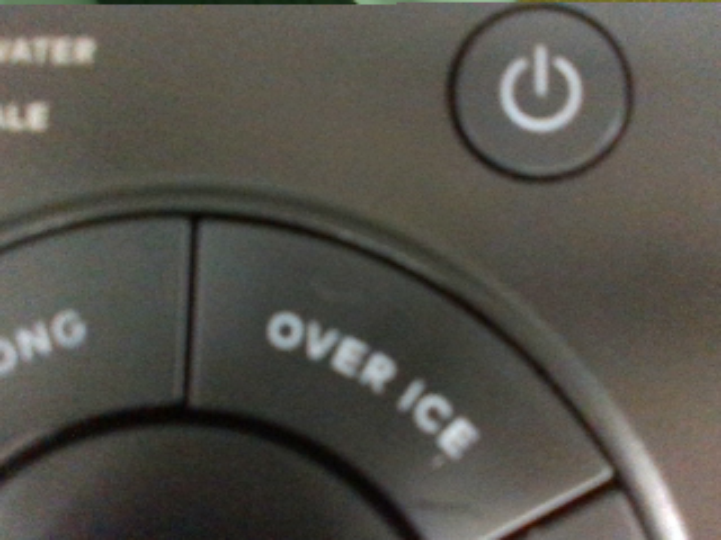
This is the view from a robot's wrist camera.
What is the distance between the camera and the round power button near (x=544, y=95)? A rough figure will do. 48 millimetres
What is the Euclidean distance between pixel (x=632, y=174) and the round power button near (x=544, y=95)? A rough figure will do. 8 millimetres
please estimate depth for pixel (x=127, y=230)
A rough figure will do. 48 millimetres
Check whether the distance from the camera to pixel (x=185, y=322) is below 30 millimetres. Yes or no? no
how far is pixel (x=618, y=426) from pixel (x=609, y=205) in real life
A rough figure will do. 15 millimetres
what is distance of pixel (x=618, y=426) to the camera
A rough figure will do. 46 millimetres
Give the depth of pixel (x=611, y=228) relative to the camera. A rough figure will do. 47 millimetres
